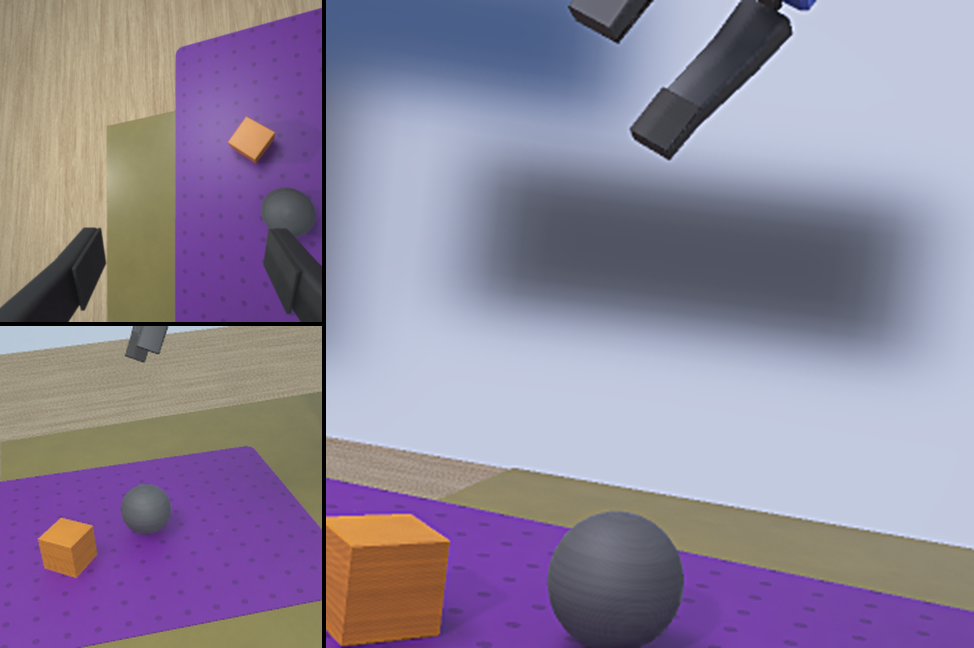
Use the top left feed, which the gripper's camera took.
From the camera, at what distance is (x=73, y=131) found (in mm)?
1872

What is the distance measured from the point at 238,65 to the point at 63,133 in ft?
6.113

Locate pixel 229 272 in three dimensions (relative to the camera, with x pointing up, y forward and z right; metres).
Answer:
(-0.180, 0.328, 0.112)

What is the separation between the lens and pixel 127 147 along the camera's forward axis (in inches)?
17.87

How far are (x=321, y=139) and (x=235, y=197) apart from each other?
155 millimetres

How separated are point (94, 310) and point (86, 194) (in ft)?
2.756

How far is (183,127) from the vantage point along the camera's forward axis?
1.304ft

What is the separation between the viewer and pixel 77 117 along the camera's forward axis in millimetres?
1876

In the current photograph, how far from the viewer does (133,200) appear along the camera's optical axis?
430 millimetres

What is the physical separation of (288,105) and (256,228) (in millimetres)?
205

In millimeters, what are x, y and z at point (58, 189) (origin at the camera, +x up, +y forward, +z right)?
(-246, 1868, -877)

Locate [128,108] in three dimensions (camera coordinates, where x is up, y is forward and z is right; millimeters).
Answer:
(409, 1634, -248)

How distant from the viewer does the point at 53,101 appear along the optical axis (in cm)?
205.0

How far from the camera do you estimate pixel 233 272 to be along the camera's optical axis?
0.325m

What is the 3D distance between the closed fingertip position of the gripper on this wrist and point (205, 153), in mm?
280

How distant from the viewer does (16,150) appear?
221.1 centimetres

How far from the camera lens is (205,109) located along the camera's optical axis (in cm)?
38.1

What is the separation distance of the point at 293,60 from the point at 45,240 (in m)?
2.129

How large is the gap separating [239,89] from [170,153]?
172 mm
